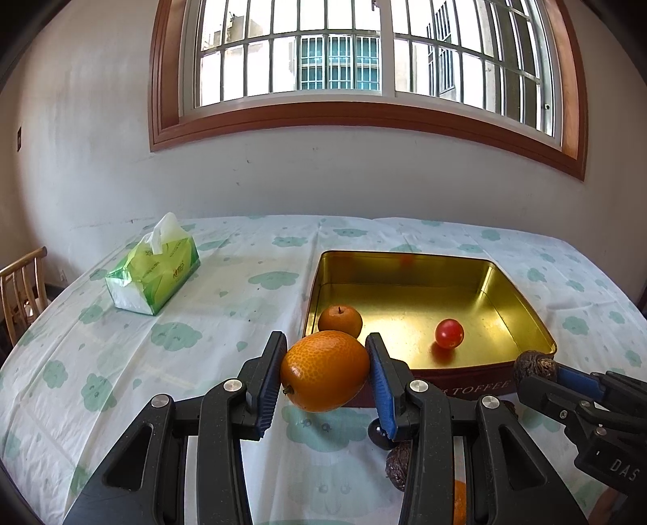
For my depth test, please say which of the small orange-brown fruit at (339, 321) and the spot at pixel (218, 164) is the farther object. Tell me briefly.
The spot at pixel (218, 164), by depth.
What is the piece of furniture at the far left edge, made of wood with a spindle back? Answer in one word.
Chair
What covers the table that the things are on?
A white tablecloth with green cloud shapes
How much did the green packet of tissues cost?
The photo doesn't show a price, so I can't tell.
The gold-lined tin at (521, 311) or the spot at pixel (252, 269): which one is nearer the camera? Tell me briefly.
That would be the gold-lined tin at (521, 311).
